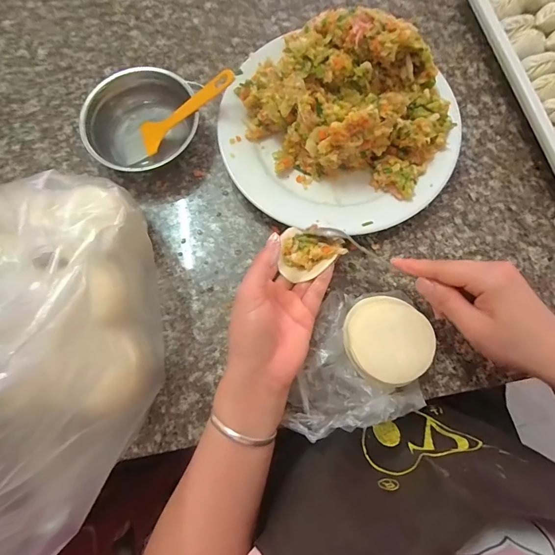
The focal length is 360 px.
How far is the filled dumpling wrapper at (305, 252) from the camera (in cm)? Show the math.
Edge pixels: (280, 251), (347, 251)
Physical size across the line of sight ~ 6.2 cm
Size in the image = 347 - 280 = 67 px
Distance = focal length * physical size / size in the image = 360 * 6.2 / 67 = 33.3 cm
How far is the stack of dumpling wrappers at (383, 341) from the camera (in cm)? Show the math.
Edge pixels: (343, 341), (436, 341)
Physical size across the line of sight ~ 8.4 cm
Size in the image = 436 - 343 = 93 px
Distance = focal length * physical size / size in the image = 360 * 8.4 / 93 = 32.5 cm
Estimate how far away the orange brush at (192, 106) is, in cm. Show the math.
Edge pixels: (144, 147), (229, 69)
Physical size across the line of sight ~ 12.1 cm
Size in the image = sqrt((229 - 144)**2 + (147 - 69)**2) = 115 px
Distance = focal length * physical size / size in the image = 360 * 12.1 / 115 = 37.9 cm
